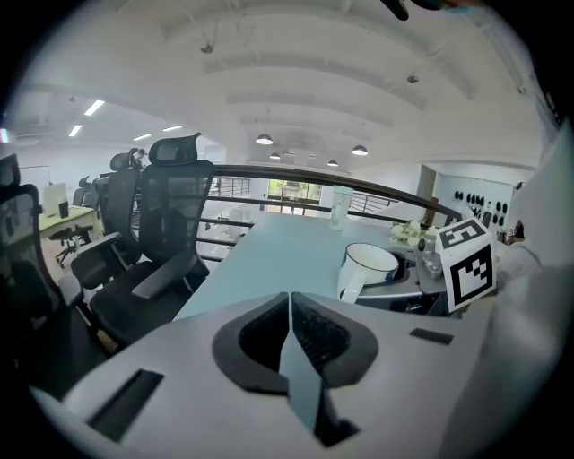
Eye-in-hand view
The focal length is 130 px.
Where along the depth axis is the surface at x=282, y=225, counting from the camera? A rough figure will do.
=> Estimated at 56 cm.
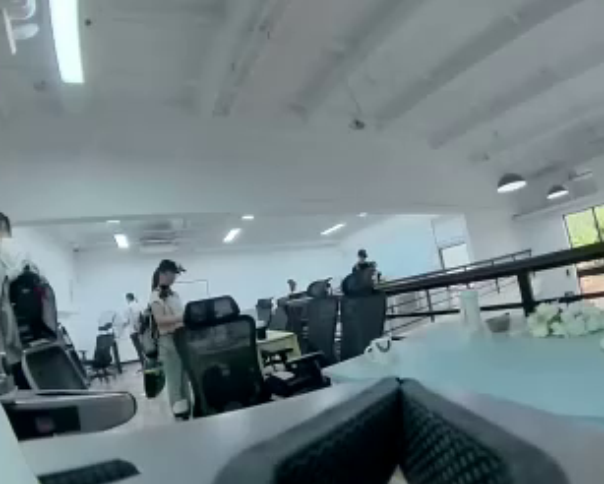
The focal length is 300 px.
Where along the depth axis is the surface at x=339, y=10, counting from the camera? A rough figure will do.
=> Estimated at 252 cm.
